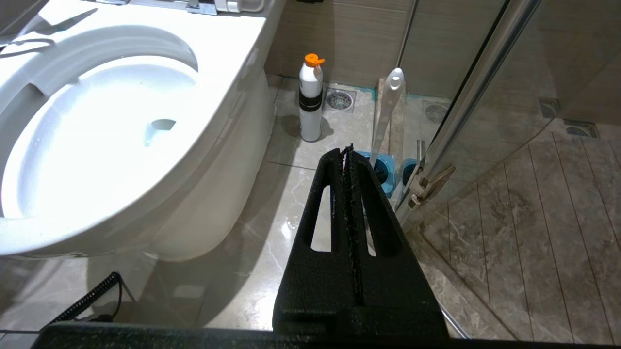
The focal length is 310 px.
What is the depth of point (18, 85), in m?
0.476
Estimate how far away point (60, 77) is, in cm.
53.3
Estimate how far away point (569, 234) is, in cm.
76.7
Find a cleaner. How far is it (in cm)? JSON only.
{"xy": [311, 74], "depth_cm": 73.9}
